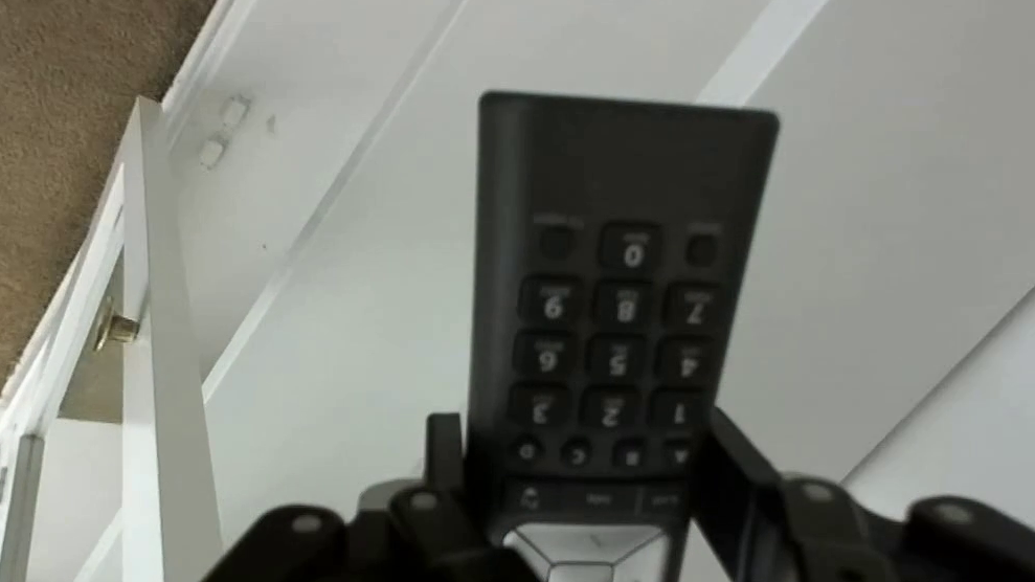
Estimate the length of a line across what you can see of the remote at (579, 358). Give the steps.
Real size ≈ 4.4 cm
Edges: (471, 351), (721, 369)
Apparent size = sqrt((721 - 471)^2 + (369 - 351)^2) = 251 px
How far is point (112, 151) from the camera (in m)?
1.01
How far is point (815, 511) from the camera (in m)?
0.12
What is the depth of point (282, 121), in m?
0.94
